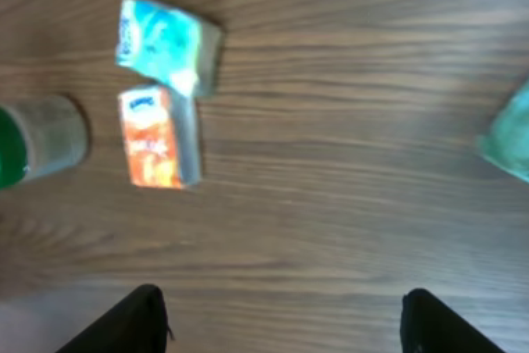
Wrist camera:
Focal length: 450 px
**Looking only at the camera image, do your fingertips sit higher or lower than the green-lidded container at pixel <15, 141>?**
Lower.

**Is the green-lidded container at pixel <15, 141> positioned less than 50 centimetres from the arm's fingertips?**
Yes.

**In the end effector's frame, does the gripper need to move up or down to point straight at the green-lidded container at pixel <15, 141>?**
Down.

